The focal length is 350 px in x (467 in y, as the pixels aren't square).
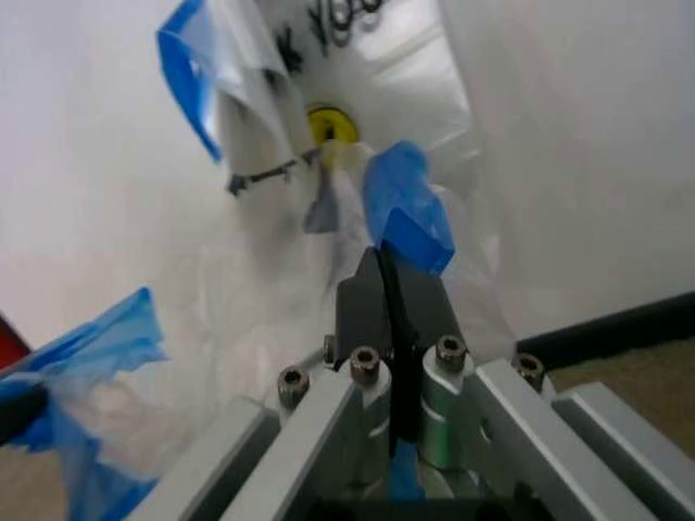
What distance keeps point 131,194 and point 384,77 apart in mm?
406

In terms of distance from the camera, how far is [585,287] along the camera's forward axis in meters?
0.449

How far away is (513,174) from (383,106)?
171 mm

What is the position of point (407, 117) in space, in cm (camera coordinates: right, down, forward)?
(6.3, -10.8, 34.8)

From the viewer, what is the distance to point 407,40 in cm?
32.4

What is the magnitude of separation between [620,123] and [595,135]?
0.075 feet

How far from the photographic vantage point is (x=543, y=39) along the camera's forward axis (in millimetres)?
351

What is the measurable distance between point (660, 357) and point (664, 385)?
1.33 inches

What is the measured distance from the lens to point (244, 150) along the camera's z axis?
1.188 ft

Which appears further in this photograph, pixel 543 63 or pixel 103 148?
pixel 103 148

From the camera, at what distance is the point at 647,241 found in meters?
0.412

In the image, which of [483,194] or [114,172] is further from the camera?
[114,172]

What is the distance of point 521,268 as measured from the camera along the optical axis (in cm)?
45.5

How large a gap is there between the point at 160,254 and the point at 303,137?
1.105ft

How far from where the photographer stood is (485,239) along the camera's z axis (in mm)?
370

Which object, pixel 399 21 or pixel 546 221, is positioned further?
pixel 546 221

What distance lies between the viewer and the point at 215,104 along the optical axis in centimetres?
34.5

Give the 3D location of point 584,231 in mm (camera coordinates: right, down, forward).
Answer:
(289, -29, 421)

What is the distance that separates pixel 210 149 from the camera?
14.53 inches

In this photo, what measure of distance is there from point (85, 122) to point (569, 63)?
60.8cm

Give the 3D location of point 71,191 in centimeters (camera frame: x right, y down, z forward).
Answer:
(-42.6, -8.5, 54.7)
